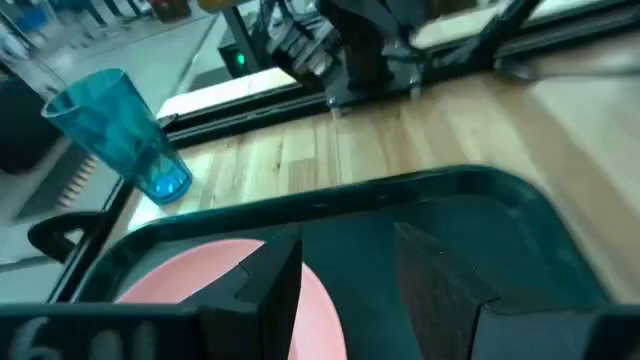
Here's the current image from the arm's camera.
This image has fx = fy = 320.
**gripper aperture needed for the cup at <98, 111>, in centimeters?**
around 7.5 centimeters

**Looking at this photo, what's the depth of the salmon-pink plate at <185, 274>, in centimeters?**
around 31.8 centimeters

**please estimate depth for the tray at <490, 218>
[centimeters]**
around 29.1 centimeters

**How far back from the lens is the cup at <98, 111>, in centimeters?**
around 32.6 centimeters

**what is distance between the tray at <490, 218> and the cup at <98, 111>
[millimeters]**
around 396 millimeters

